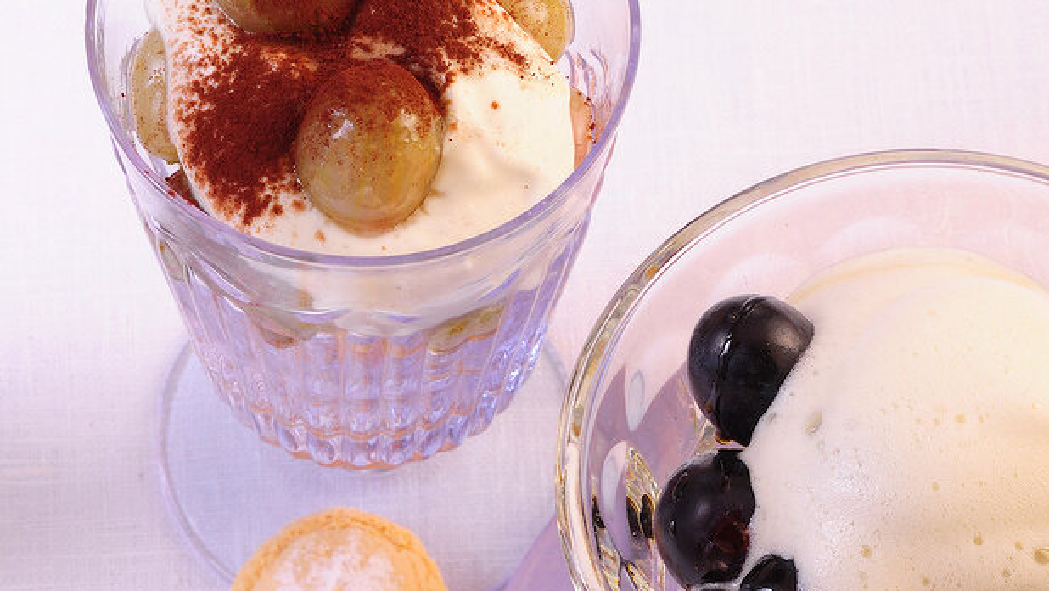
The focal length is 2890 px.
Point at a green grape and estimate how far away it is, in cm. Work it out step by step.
Position in the image: (369, 145)
Endpoints: (353, 230), (386, 60)
Size in the image = sqrt((386 - 353)**2 + (230 - 60)**2) = 173 px
Real size ~ 2.5 cm
Distance = focal length * real size / size in the image = 2890 * 2.5 / 173 = 41.8 cm
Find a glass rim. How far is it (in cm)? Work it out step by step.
Position in the image: (360, 260)
Endpoints: (89, 65), (637, 43)
Size in the image = sqrt((637 - 89)**2 + (65 - 43)**2) = 548 px
Real size ~ 8.1 cm
Distance = focal length * real size / size in the image = 2890 * 8.1 / 548 = 42.7 cm
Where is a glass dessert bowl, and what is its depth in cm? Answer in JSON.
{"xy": [360, 306], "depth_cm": 43.8}
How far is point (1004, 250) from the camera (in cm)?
45.8
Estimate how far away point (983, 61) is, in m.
0.541
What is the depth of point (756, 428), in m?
0.432
